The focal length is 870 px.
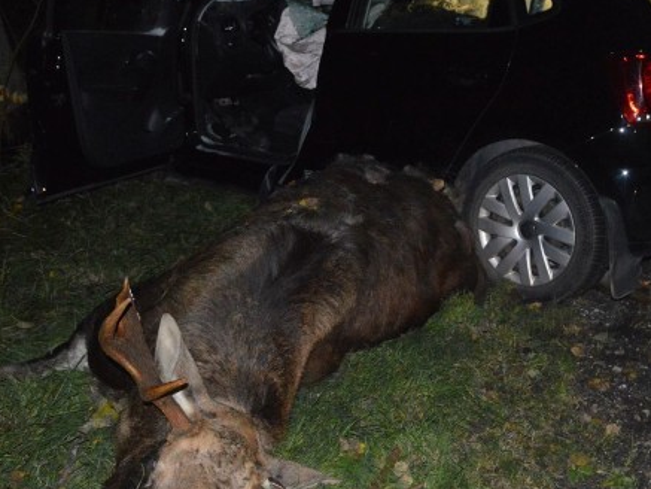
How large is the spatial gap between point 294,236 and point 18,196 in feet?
9.87

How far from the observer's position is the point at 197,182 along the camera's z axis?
19.3 feet

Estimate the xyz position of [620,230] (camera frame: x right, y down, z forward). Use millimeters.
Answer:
(1470, -69, 4179)

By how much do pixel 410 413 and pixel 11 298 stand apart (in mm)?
2296

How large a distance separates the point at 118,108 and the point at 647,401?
3.50 meters

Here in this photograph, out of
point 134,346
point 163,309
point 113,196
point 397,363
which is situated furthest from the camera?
point 113,196

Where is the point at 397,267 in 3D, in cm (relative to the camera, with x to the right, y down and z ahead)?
(33, 11, 402)

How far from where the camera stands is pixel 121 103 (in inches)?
214

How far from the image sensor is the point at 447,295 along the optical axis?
4418 mm

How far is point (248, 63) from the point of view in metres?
6.20

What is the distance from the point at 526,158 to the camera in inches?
174

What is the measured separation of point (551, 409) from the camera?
378 cm

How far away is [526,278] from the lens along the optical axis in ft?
15.1

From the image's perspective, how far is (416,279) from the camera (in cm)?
413

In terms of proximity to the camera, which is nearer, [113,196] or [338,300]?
[338,300]

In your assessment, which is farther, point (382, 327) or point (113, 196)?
point (113, 196)

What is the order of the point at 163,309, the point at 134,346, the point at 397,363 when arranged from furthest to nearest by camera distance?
the point at 397,363 → the point at 163,309 → the point at 134,346

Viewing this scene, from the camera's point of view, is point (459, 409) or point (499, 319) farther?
point (499, 319)

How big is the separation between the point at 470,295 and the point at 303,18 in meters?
2.52

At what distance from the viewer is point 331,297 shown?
142 inches

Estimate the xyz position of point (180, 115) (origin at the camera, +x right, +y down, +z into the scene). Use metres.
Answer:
(-0.92, -0.83, 5.74)

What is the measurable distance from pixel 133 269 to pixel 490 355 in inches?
83.5

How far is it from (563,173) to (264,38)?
2734 millimetres
